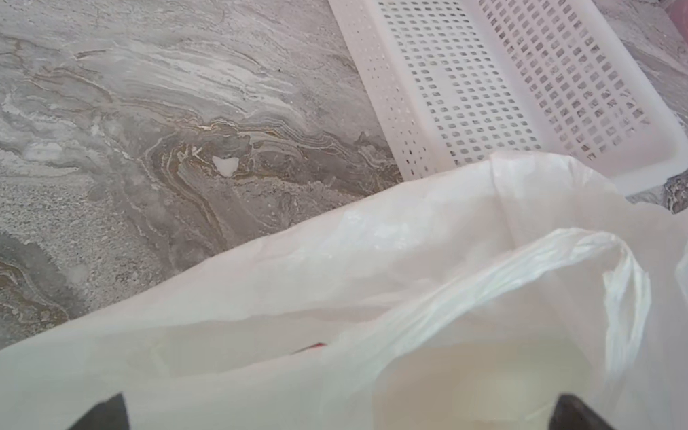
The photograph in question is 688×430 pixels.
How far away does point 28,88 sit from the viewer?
343 mm

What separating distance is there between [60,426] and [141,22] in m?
0.326

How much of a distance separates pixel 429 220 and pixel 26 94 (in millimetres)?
324

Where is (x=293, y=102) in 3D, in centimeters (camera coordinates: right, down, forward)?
(-4.7, -9.9, 41.7)

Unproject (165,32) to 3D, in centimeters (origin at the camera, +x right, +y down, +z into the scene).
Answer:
(-16.4, -15.7, 40.3)

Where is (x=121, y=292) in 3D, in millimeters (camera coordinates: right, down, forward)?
(-149, 47, 311)

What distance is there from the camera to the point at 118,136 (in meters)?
0.351

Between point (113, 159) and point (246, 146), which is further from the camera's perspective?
point (246, 146)

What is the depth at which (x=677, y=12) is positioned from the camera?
77.3 cm

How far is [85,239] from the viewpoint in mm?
315

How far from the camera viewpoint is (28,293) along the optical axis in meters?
0.293

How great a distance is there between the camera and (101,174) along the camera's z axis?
13.21 inches

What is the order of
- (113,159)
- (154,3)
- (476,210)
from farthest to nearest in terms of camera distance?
(154,3), (113,159), (476,210)

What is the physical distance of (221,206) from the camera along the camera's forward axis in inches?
14.00

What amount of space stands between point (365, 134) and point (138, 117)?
199 mm

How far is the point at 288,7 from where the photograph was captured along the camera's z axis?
0.465 meters

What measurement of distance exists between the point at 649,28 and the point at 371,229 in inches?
28.85

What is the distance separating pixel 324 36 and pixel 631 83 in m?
0.302

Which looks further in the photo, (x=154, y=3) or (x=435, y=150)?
(x=154, y=3)

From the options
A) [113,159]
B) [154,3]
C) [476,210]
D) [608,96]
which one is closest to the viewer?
[476,210]

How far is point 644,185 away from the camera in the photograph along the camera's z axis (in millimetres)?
363

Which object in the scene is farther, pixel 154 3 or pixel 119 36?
pixel 154 3

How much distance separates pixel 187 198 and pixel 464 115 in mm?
288
